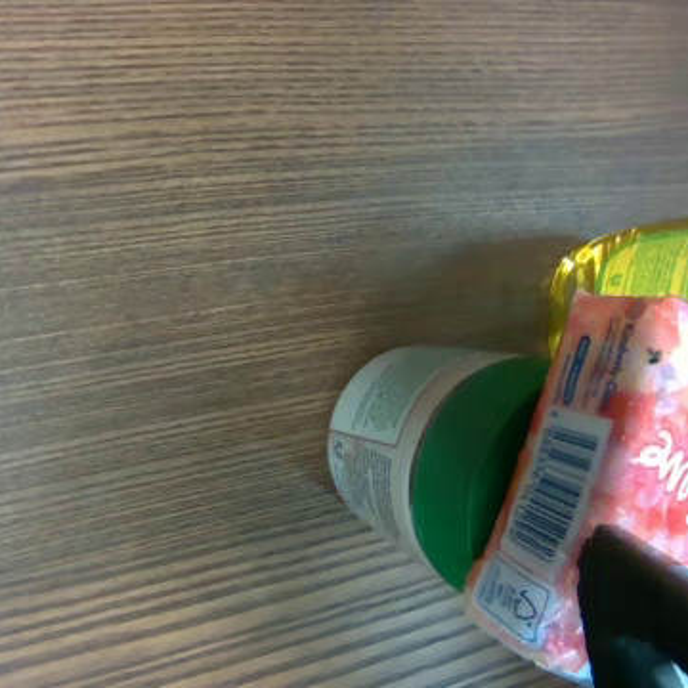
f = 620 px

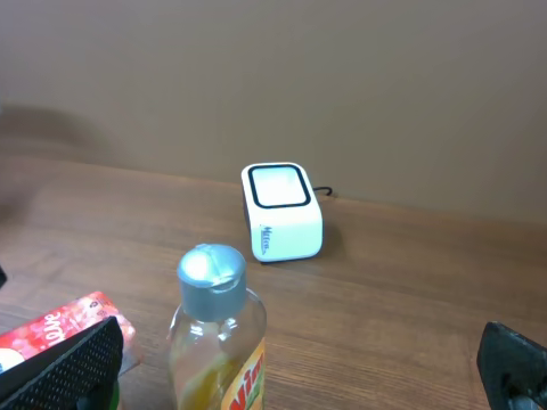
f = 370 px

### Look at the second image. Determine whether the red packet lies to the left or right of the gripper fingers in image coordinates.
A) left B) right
A

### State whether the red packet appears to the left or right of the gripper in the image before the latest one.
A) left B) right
B

